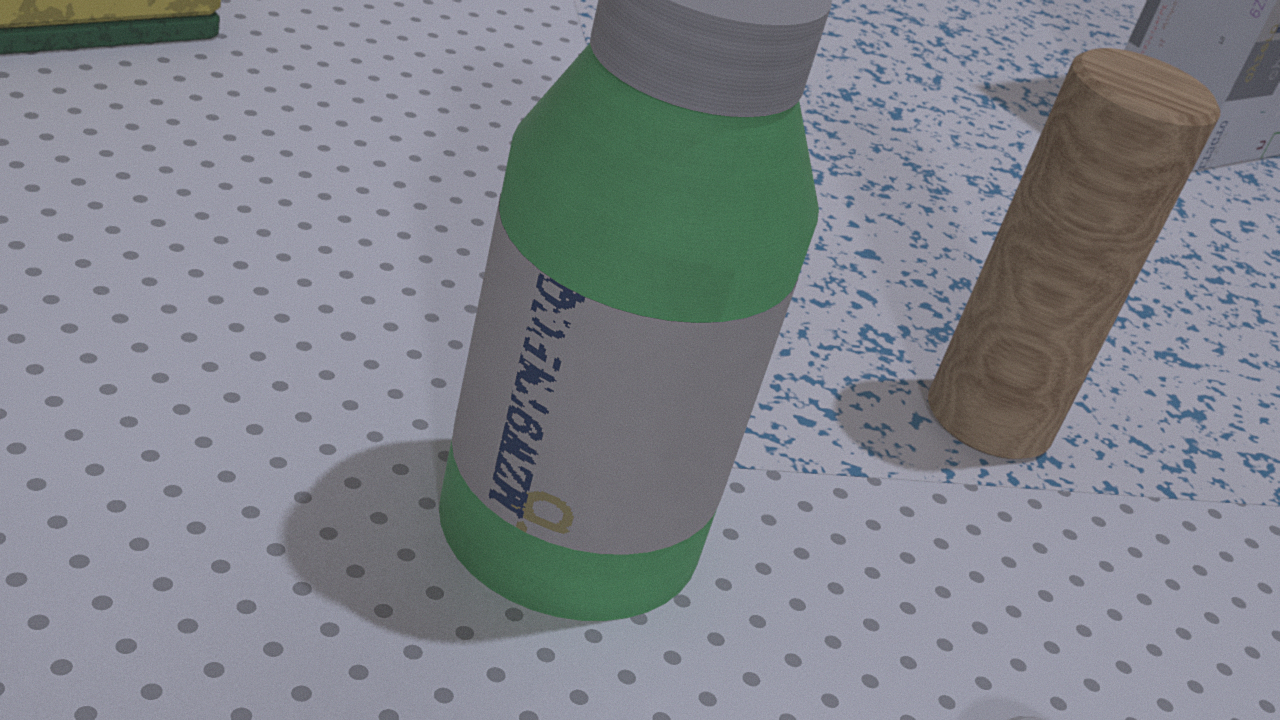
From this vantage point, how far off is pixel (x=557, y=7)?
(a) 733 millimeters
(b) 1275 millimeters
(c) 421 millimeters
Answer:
c
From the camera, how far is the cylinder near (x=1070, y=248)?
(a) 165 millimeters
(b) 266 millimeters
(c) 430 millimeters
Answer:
b
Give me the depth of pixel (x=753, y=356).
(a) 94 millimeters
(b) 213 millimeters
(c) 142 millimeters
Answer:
b
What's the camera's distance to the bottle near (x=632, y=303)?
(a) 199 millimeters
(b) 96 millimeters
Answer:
a
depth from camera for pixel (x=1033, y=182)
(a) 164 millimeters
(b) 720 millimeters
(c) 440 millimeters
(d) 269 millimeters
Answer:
d
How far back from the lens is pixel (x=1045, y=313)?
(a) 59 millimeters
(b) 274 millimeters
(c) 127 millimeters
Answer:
b
